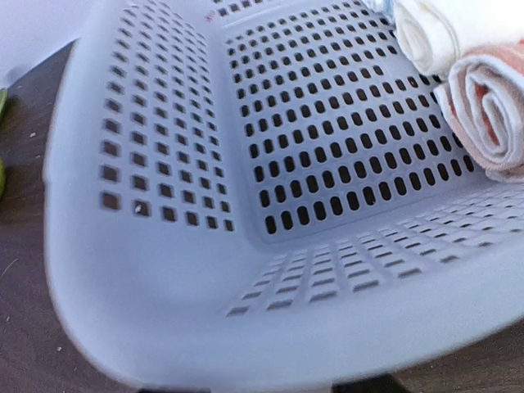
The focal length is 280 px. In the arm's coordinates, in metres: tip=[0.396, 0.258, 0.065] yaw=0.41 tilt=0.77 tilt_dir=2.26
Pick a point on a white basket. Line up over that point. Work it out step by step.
White basket: pixel (273, 219)
Going straight down, the gripper lands at: (294, 325)
Offset right in the image ≈ -0.009 m
Offset up in the image ≈ 0.059 m
Image right, in the arm's axes = (cos(yaw), sin(yaw)) = (cos(0.41), sin(0.41)) = (0.917, 0.399)
Image up, in the arm's axes = (-sin(yaw), cos(yaw)) = (-0.399, 0.917)
Move = offset right × image right + offset up × image up = -0.009 × (0.917, 0.399) + 0.059 × (-0.399, 0.917) = (-0.032, 0.051) m
New position = tip + move = (0.396, 0.258) + (-0.032, 0.051) = (0.364, 0.309) m
Length of the move = √((-0.032)² + 0.051²) = 0.060 m
Lined up already (within 0.02 m)? 0.060 ≥ 0.02, so no
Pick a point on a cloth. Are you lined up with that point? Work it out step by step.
Cloth: pixel (481, 98)
Going straight down, the gripper lands at: (294, 325)
Offset right in the image ≈ 0.106 m
Offset up in the image ≈ 0.096 m
Image right, in the arm's axes = (cos(yaw), sin(yaw)) = (cos(0.41), sin(0.41)) = (0.917, 0.399)
Image up, in the arm's axes = (-sin(yaw), cos(yaw)) = (-0.399, 0.917)
Move = offset right × image right + offset up × image up = 0.106 × (0.917, 0.399) + 0.096 × (-0.399, 0.917) = (0.059, 0.130) m
New position = tip + move = (0.396, 0.258) + (0.059, 0.130) = (0.455, 0.388) m
Length of the move = √(0.059² + 0.130²) = 0.143 m
Lined up (within 0.02 m)? 0.143 ≥ 0.02, so no
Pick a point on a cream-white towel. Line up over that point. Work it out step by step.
Cream-white towel: pixel (437, 30)
Going straight down, the gripper lands at: (294, 325)
Offset right in the image ≈ 0.094 m
Offset up in the image ≈ 0.136 m
Image right, in the arm's axes = (cos(yaw), sin(yaw)) = (cos(0.41), sin(0.41)) = (0.917, 0.399)
Image up, in the arm's axes = (-sin(yaw), cos(yaw)) = (-0.399, 0.917)
Move = offset right × image right + offset up × image up = 0.094 × (0.917, 0.399) + 0.136 × (-0.399, 0.917) = (0.032, 0.162) m
New position = tip + move = (0.396, 0.258) + (0.032, 0.162) = (0.428, 0.420) m
Length of the move = √(0.032² + 0.162²) = 0.165 m
Lined up already (within 0.02 m)? 0.165 ≥ 0.02, so no
